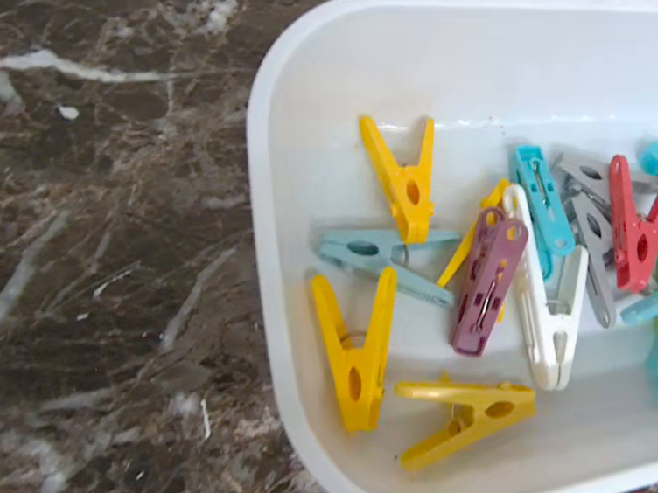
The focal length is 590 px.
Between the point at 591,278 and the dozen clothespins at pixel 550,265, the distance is 2.4cm.
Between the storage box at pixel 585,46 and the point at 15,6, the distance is 21.7cm.
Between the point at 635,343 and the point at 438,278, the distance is 9.3cm.
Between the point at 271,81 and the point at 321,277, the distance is 7.1cm.
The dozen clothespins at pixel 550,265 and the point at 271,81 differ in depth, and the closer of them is the point at 271,81.
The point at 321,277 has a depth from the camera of 23.2cm.
